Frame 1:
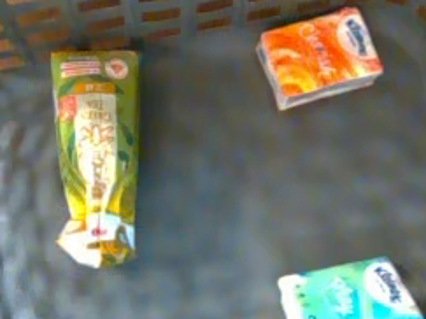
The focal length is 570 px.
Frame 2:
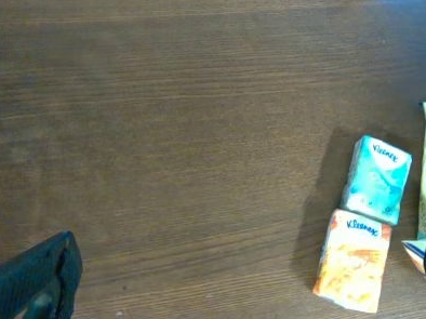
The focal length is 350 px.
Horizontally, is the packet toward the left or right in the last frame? right
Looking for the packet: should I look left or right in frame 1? left
